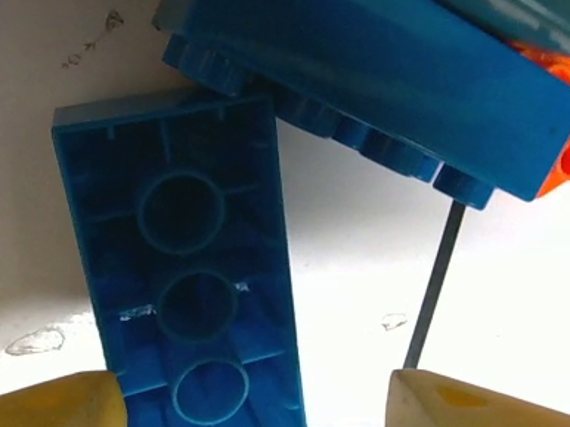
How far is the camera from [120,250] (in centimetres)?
9.4

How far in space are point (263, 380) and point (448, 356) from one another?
5.7cm

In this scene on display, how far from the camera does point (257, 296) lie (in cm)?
10.5

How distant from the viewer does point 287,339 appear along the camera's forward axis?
0.344 feet

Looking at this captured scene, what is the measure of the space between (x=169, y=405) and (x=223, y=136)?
48 mm

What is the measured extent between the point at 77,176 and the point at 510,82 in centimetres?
6.7

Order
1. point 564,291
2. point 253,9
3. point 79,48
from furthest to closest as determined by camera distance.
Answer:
point 564,291
point 79,48
point 253,9

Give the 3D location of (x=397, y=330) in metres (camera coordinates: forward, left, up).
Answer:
(0.137, -0.026, -0.026)

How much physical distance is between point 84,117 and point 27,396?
0.041 meters

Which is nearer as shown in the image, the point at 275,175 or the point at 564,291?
the point at 275,175

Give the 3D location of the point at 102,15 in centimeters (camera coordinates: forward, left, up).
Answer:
(9.4, 3.1, 3.3)

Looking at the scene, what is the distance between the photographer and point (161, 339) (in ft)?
0.322

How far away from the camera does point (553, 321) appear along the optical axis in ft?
0.503

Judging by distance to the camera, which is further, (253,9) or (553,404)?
(553,404)

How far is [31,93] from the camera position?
94mm

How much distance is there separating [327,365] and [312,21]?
3.27 inches

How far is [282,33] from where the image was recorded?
7.4 centimetres

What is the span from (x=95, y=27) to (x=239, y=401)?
0.067 meters

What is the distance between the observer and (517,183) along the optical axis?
9.5cm

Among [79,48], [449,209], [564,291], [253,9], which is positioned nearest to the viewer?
[253,9]

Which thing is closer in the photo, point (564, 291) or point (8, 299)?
point (8, 299)

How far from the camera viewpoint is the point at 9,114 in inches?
3.70

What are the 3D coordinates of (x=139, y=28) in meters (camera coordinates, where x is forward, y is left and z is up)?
(0.097, 0.025, 0.032)
